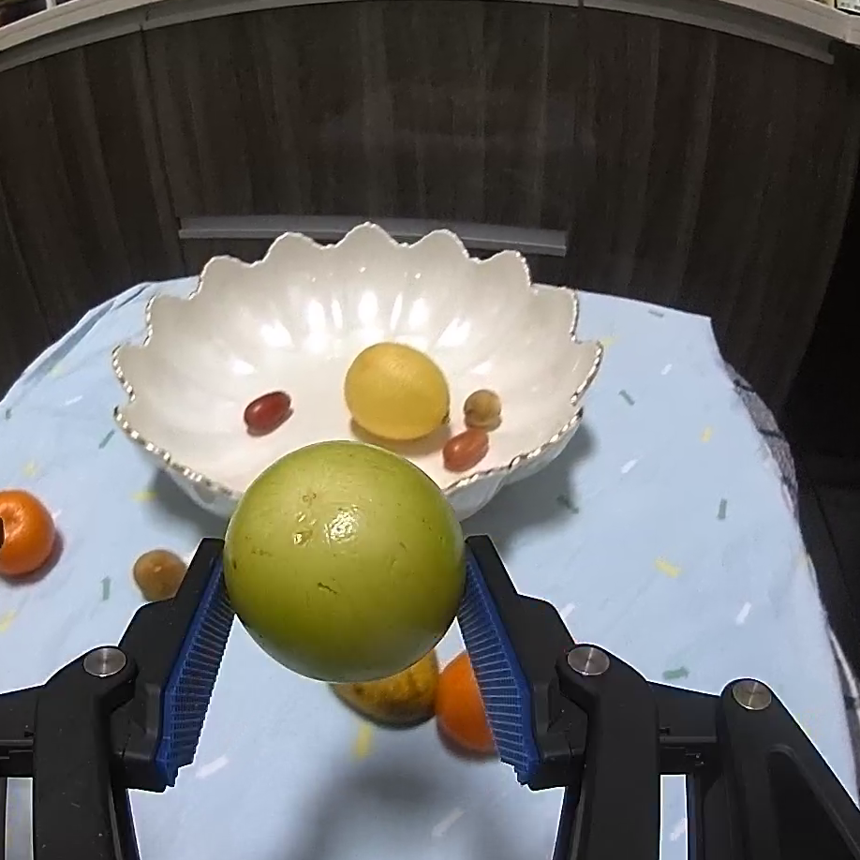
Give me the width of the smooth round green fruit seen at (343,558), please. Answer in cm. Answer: I'd estimate 4.4 cm.
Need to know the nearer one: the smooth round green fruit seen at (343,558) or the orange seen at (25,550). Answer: I'd say the smooth round green fruit.
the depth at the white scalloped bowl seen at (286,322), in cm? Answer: About 43.0 cm.
